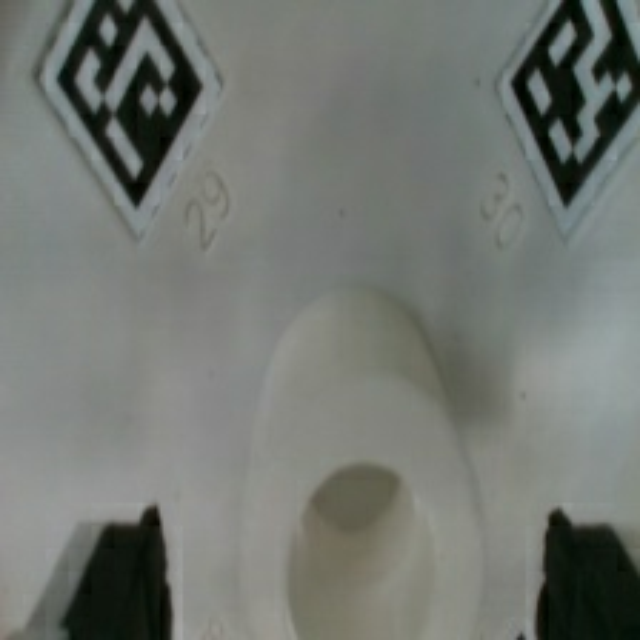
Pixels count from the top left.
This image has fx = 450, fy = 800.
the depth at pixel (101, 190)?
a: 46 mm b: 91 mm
b
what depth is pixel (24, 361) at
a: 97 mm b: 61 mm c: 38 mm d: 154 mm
a
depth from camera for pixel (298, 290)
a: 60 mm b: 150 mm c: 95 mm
c
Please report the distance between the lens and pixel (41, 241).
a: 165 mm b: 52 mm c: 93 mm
c
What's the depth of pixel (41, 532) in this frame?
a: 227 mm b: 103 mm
b
